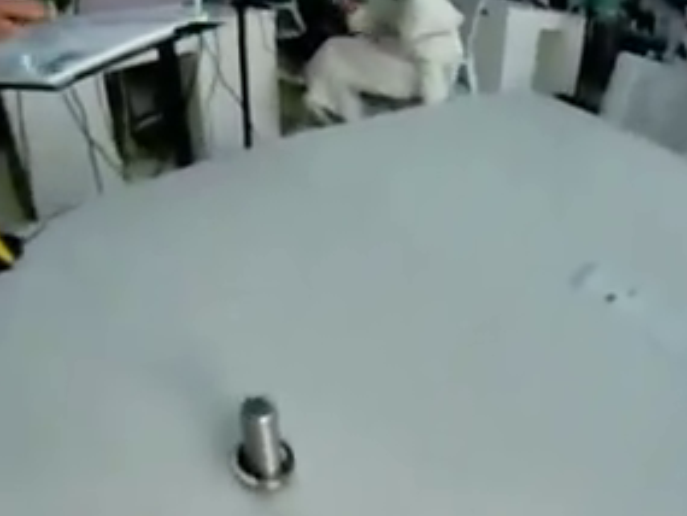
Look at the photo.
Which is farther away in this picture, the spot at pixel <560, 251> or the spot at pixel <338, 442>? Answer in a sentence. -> Out of the spot at pixel <560, 251> and the spot at pixel <338, 442>, the one further from the camera is the spot at pixel <560, 251>.
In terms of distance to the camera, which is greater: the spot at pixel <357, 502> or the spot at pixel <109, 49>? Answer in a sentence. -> Between the spot at pixel <357, 502> and the spot at pixel <109, 49>, the object deeper in the scene is the spot at pixel <109, 49>.
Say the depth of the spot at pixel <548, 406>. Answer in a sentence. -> The spot at pixel <548, 406> appears at a camera distance of 33.5 centimetres.
